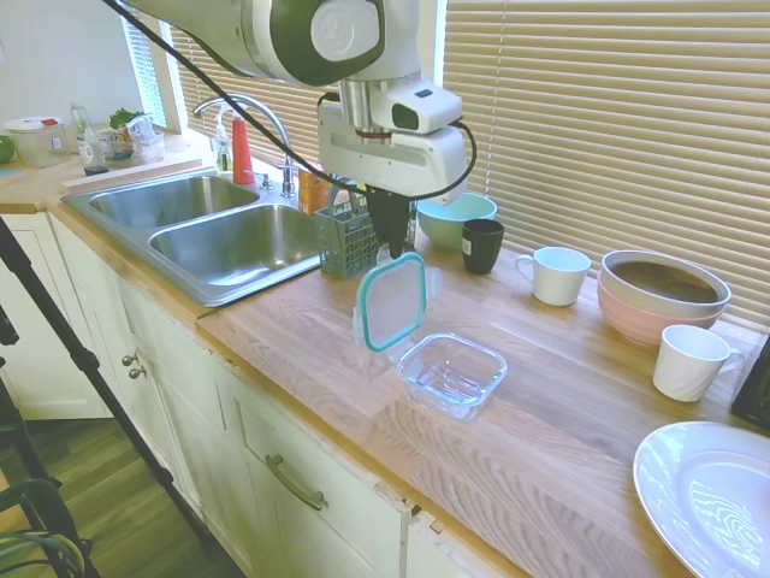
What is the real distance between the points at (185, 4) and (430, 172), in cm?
26.8
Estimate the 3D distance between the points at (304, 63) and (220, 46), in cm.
11.4
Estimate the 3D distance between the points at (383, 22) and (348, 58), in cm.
4.9
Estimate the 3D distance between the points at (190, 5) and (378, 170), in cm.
23.4
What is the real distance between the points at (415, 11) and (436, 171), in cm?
14.7
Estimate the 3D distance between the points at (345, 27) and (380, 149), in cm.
15.1
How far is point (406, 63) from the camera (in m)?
0.458
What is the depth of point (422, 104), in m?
0.453
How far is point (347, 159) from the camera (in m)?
0.565
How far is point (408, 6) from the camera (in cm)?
43.3
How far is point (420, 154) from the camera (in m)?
0.490
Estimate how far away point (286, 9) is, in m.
0.363
